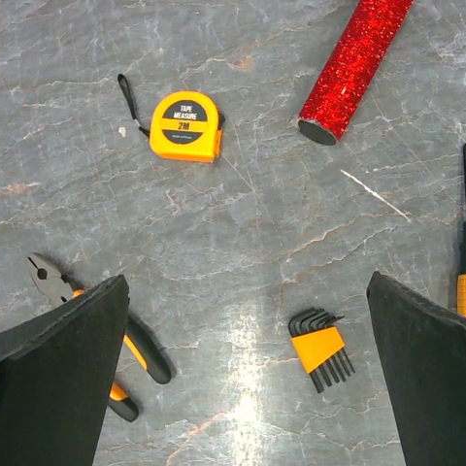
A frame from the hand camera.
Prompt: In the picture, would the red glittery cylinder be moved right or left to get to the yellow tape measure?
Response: left

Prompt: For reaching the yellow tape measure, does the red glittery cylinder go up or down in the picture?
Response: down

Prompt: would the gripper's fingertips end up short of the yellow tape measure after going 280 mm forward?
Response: no

